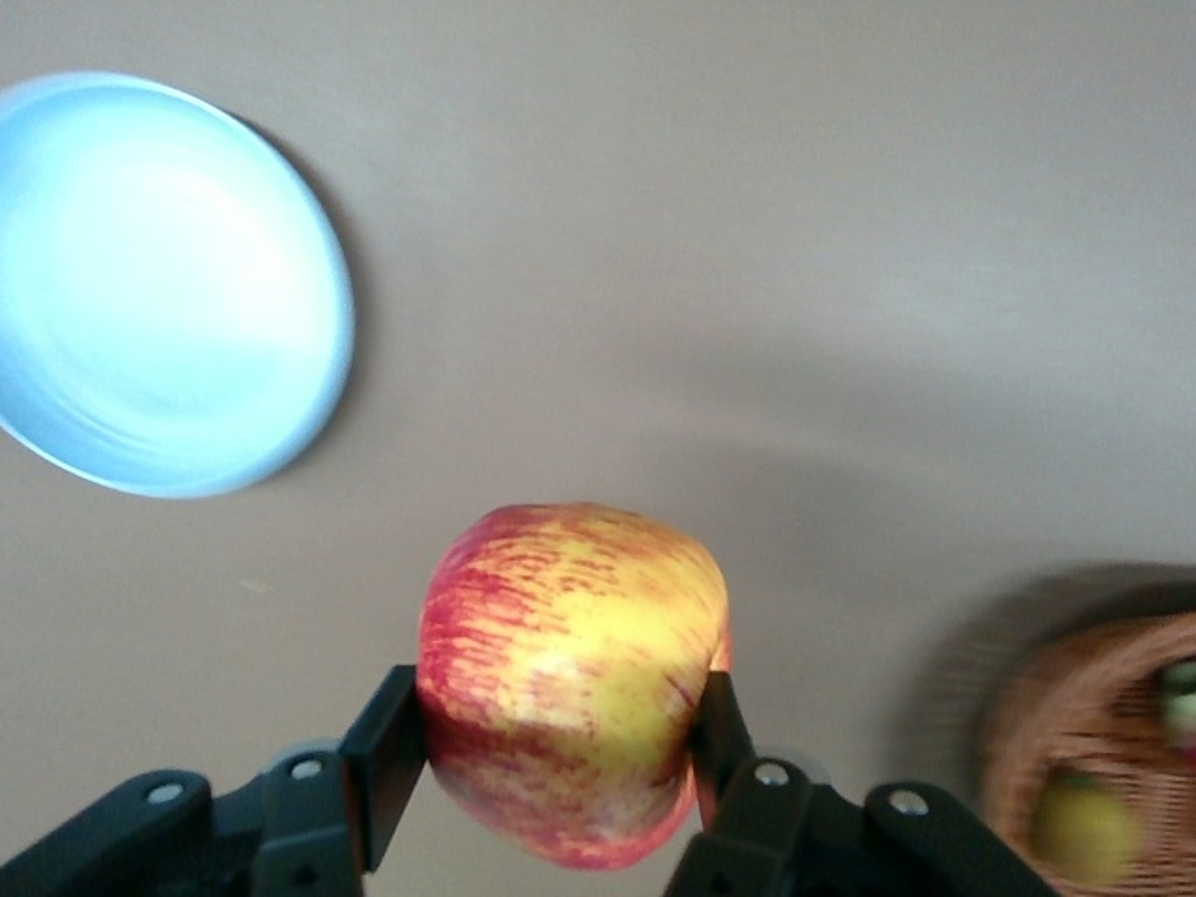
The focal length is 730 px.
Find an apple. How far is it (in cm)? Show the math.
Position in the image: (574, 625)
Endpoints: (522, 845), (608, 508)
Apparent size = sqrt((608 - 522)^2 + (845 - 508)^2) = 348 px
Actual size: about 6.7 cm
Distance from the camera = focal length * actual size / apparent size = 730 * 6.7 / 348 = 14.1 cm
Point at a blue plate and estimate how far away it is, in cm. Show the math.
Position in the image: (176, 298)
Endpoints: (176, 90), (176, 496)
Apparent size = 496 - 90 = 406 px
Actual size: about 19.6 cm
Distance from the camera = focal length * actual size / apparent size = 730 * 19.6 / 406 = 35.2 cm
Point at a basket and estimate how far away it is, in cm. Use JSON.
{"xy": [1097, 737], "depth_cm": 45.1}
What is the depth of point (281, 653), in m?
0.429
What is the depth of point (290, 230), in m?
0.358
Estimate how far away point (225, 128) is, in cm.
33.7
